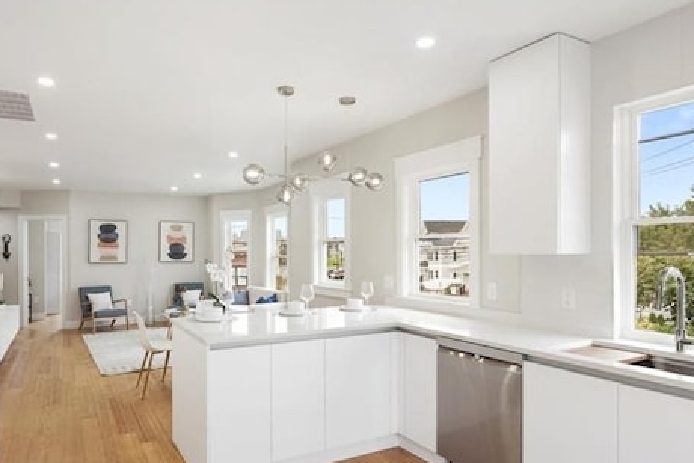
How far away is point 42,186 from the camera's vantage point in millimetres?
8018

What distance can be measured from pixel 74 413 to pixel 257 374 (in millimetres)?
2308

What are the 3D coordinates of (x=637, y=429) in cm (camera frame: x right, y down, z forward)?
(124, 85, 209)

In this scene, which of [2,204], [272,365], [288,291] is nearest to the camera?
[272,365]

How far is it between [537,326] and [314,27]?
2.33 meters

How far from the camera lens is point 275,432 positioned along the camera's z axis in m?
2.82

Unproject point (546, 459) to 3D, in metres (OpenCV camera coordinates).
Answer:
(1.01, 1.16, 2.42)

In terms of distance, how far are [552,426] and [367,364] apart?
1208 millimetres

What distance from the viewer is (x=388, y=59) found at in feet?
10.1

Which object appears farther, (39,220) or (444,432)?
(39,220)

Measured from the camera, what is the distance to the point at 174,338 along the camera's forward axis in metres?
3.32

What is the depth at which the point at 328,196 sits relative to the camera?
5.55 m

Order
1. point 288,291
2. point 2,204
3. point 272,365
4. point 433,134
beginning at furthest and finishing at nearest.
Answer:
point 2,204 → point 288,291 → point 433,134 → point 272,365

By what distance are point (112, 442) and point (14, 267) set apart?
689cm

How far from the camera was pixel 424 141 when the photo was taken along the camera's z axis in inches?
165

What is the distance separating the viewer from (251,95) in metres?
3.68

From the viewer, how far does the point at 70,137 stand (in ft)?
15.6

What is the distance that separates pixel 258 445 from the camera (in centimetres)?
275

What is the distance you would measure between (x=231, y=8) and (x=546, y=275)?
2.48m

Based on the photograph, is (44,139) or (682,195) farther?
(44,139)

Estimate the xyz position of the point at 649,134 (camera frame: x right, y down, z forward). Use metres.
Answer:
(1.68, -0.53, 2.81)

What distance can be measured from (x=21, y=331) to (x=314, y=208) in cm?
627
